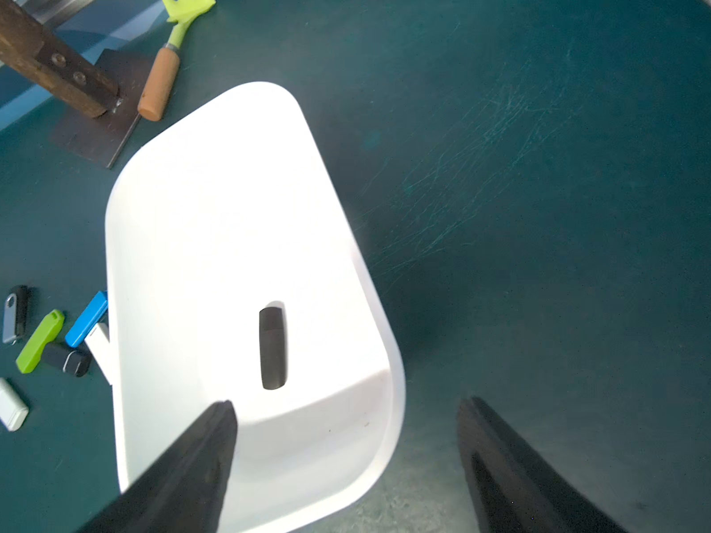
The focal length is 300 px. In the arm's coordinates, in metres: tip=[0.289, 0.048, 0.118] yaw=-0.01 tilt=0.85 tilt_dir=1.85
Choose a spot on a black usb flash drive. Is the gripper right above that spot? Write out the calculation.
Black usb flash drive: at (272, 348)
Spot straight below the gripper: (389, 399)
Error right in the picture ≈ -0.084 m
Error up in the picture ≈ 0.030 m
Picture right, in the arm's axes = (cos(yaw), sin(yaw)) = (cos(-0.01), sin(-0.01)) = (1.000, -0.010)
Picture up, in the arm's axes = (-sin(yaw), cos(yaw)) = (0.010, 1.000)
Move = error right · picture right + error up · picture up = -0.084 · (1.000, -0.010) + 0.030 · (0.010, 1.000) = (-0.084, 0.031) m
New position = tip + move = (0.289, 0.048) + (-0.084, 0.031) = (0.205, 0.079) m
Distance to move = √((-0.084)² + 0.031²) = 0.090 m
Lined up (within 0.02 m)? 0.090 ≥ 0.02, so no
